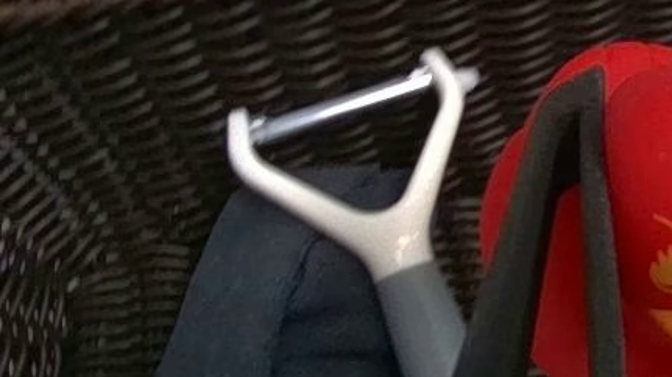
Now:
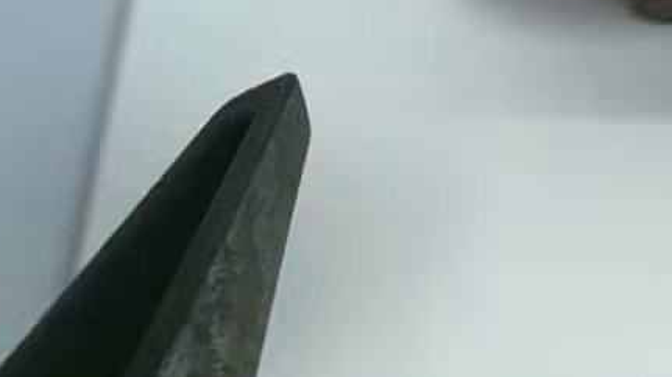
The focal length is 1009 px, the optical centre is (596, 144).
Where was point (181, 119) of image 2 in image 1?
out of view
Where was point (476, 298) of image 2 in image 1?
out of view
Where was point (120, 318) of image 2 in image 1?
on the gripper
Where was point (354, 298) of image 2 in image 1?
out of view
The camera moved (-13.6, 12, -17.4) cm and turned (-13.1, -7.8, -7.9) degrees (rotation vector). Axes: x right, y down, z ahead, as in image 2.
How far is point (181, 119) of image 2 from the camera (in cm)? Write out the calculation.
In image 1: out of view, so can't triangulate
Depth ≈ 49.2 cm
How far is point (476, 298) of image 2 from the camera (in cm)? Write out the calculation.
In image 1: out of view, so can't triangulate
Depth ≈ 44.7 cm
